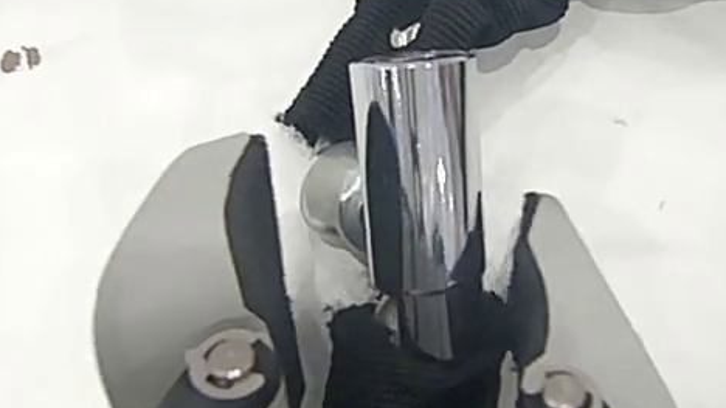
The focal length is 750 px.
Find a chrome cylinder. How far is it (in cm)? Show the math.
Position in the image: (414, 101)
Edge pixels: (410, 53), (430, 354)
Apparent span = √((430 - 410)² + (354 - 53)²) = 302 px
Actual span ≈ 4.7 cm
Distance from the camera = focal length · actual span / apparent span = 750 · 4.7 / 302 = 11.7 cm
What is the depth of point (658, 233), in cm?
13.8
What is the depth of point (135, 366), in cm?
8.7
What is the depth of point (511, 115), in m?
0.15
